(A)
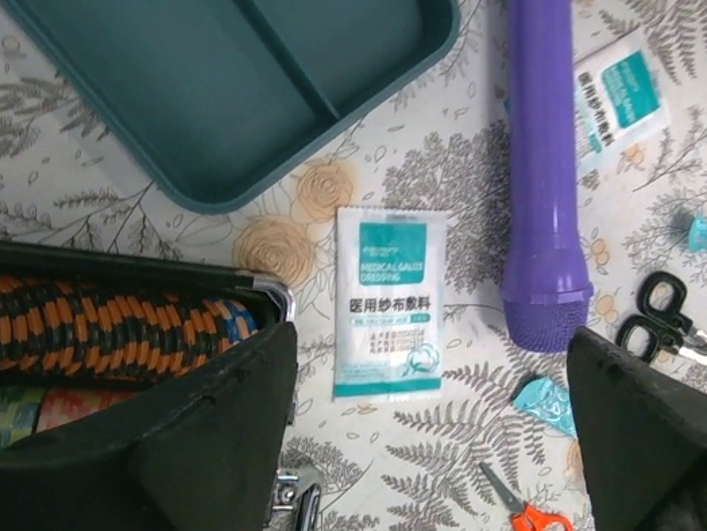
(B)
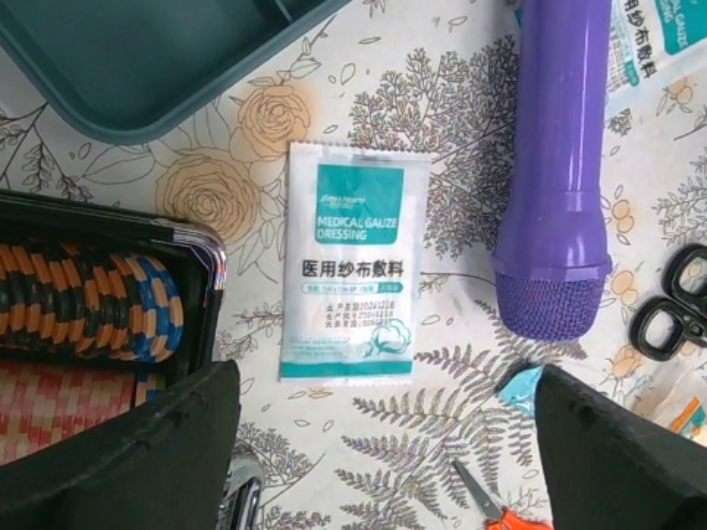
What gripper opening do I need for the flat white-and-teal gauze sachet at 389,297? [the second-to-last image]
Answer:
Roughly 0.058m.
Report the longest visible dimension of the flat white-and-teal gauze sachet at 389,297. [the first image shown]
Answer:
Roughly 0.099m.
